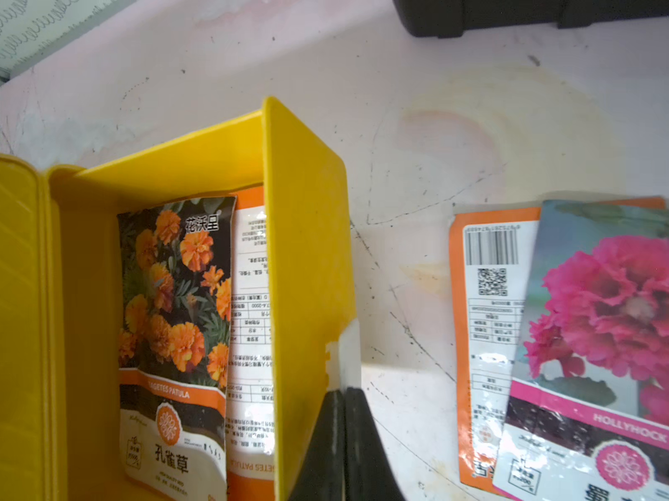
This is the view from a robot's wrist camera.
Q: Depth estimate for the drawer at column 308, row 217, please. Round it. Say it as you would aloud.
A: Eleven centimetres
Q: Could you estimate how far the surface at column 197, row 306 is from the camera? Round it. Say it as you would aloud.
A: Seventeen centimetres
Q: Give an estimate of the distance between the surface at column 249, row 232 and the marigold seed bag at column 174, row 304. Round it. Say it as you would aloud.
A: Seven centimetres
Q: So how far away from us is the marigold seed bag at column 174, row 304 in this picture? Round it. Say it as you would aloud.
A: Eighteen centimetres
Q: Which sits further from the lens, the surface at column 249, row 232 or the surface at column 146, row 264?
A: The surface at column 146, row 264
Q: How far do you reckon the drawer at column 308, row 217 is from the surface at column 197, row 306? Round it. Say it as you would aloud.
A: Ten centimetres
Q: What's the distance to the surface at column 500, row 288 from the camera position? Round it. Say it as you would aloud.
A: Eighteen centimetres
Q: what depth is the surface at column 612, row 92 at
Round it. Say it as you would aloud.
A: Sixteen centimetres
